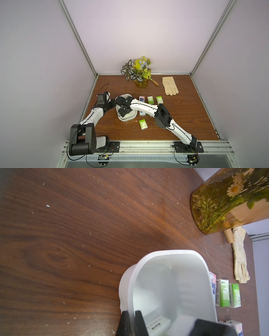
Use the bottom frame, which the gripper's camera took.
(1) Does reaching the green-and-white pocket tissue packet at pixel x=157, y=326 mean moving the hand left or right?
(1) left
(2) right
Solution: 2
(2) Looking through the gripper camera, what's the vertical distance between the gripper's aim line and the green-and-white pocket tissue packet at pixel x=157, y=326?
(1) 8.9 cm up
(2) 8.9 cm down
Solution: 2
(3) The green-and-white pocket tissue packet at pixel x=157, y=326: still ahead of the fingertips after they advance 8 cm in the direction they face?
(1) No
(2) Yes
Solution: 1
